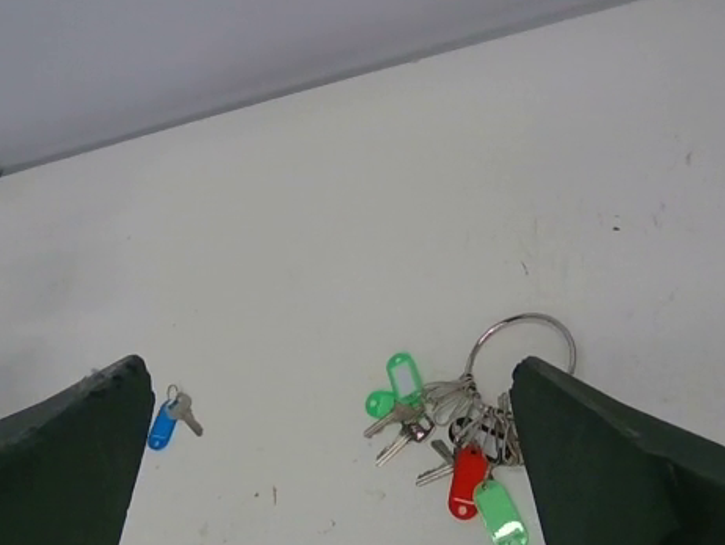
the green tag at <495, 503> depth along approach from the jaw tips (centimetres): 6.8
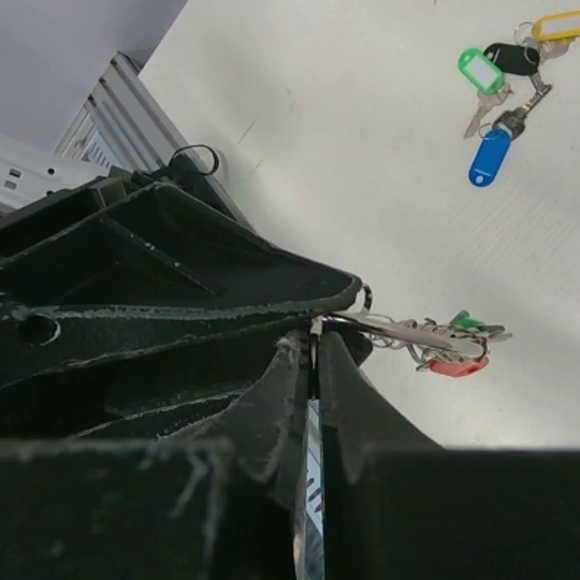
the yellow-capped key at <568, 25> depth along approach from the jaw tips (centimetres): 34.2
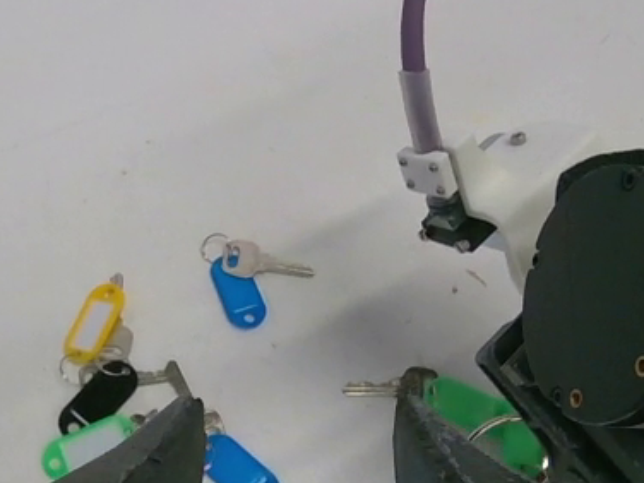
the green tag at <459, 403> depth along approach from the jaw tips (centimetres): 11.8
